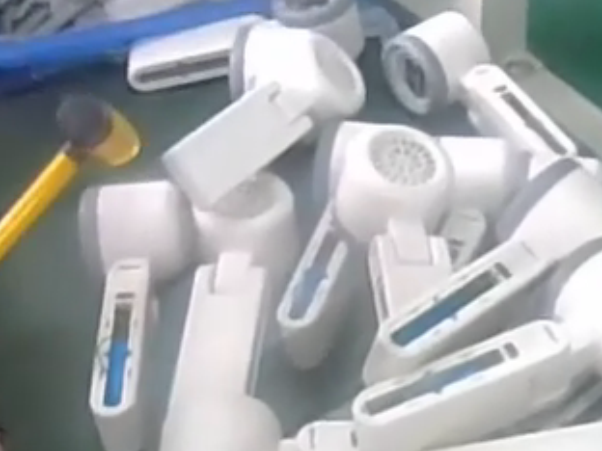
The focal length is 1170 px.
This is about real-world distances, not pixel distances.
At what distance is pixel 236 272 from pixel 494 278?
0.156 metres

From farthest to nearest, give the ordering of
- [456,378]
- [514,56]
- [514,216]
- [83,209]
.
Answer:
[514,56], [83,209], [514,216], [456,378]

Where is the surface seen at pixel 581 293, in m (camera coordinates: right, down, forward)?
(0.130, 0.032, 0.538)

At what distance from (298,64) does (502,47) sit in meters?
0.180

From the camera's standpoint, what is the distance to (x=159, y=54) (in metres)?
0.824

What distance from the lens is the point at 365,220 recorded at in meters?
0.620

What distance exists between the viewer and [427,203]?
615mm

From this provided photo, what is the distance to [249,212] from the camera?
66.4cm

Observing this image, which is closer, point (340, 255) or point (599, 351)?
point (599, 351)

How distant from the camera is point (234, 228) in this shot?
0.646m

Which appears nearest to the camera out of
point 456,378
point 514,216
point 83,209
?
point 456,378

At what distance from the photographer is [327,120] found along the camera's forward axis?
69.9 centimetres

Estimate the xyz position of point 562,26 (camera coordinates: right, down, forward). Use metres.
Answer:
(0.246, -0.188, 1.092)

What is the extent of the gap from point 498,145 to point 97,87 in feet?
1.032

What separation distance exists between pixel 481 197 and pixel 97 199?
0.214 meters

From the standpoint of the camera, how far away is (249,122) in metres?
0.663

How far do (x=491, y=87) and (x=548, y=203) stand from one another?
7.00 inches

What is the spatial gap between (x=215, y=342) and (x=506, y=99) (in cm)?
25.2

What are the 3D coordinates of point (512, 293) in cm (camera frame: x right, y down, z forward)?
(9.7, 3.2, 53.6)

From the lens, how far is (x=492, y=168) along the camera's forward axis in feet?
2.178

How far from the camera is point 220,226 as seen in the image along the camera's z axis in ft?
2.125

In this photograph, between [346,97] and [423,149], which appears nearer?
[423,149]

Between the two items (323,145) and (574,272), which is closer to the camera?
(574,272)
